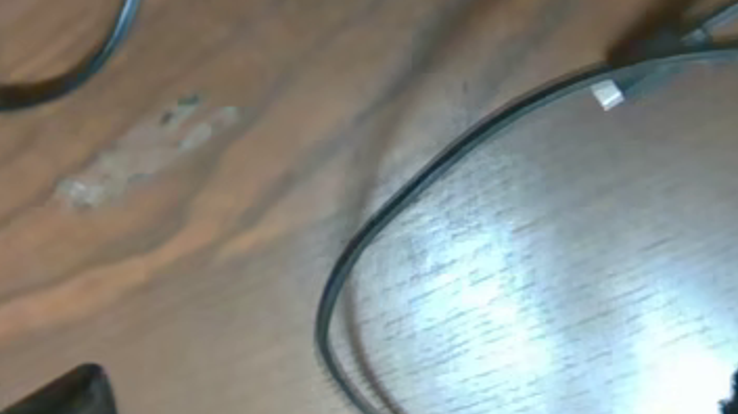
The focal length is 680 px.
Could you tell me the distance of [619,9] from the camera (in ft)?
0.567

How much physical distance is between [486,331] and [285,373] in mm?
81

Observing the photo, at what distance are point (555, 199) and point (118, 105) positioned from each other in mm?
144

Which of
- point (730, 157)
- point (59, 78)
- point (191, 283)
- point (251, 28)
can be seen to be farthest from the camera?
point (191, 283)

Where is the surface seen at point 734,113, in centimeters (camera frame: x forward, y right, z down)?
(17.7, 9.9, -2.5)

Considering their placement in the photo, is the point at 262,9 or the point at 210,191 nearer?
the point at 262,9

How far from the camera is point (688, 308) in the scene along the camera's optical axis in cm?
20.6

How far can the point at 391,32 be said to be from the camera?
0.191m

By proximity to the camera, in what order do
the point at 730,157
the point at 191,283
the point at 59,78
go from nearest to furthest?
the point at 730,157 < the point at 59,78 < the point at 191,283

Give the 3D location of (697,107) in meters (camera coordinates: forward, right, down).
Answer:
(0.179, 0.089, -0.027)

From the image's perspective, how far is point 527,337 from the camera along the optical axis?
226 millimetres

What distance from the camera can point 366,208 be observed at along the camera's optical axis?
0.721 feet

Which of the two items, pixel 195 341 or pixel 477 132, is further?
pixel 195 341

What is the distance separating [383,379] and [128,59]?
0.141 meters

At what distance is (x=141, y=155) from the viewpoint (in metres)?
0.233

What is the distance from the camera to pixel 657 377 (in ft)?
0.722

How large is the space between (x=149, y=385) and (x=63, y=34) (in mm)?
143

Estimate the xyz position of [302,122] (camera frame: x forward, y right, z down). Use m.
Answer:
(0.212, -0.020, -0.026)

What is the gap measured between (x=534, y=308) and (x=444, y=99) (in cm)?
7.6

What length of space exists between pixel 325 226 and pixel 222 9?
7.6 cm

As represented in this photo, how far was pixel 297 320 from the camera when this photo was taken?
0.814ft

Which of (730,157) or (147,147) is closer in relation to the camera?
(730,157)

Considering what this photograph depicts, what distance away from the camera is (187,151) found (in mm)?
227
